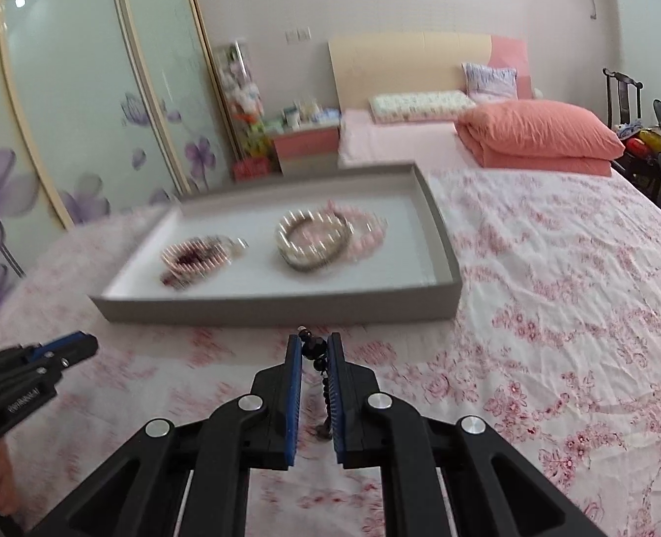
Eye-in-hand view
Input: Estimate the camera's range to the surface at (388, 185).
A. 342 mm B. 605 mm C. 1894 mm D. 1070 mm
Output: A
Input: Give me the range from the camera to the floral cloth at pixel (561, 342).
A. 91 mm B. 159 mm C. 277 mm
Output: B
Input: Q: distance between the surface at (91, 343) and the tray at pixel (276, 312)?
A. 151 mm B. 271 mm
Output: A
Input: The surface at (548, 361) — depth?
A. 107 mm B. 152 mm
Output: B
Input: the surface at (278, 97) vs the tray at pixel (276, 312), which is further away
A. the surface at (278, 97) B. the tray at pixel (276, 312)
Output: A
Input: Tell me the distance from the viewpoint to the coral quilt at pixel (536, 135).
A. 461 mm B. 252 mm C. 845 mm
Output: C
Input: Need depth of the surface at (287, 126) from the camera.
A. 1346 mm B. 1887 mm
Output: B
Input: Order the surface at (415, 472) and the surface at (292, 64) by distance to the camera: which is closest?
A. the surface at (292, 64) B. the surface at (415, 472)
Output: B
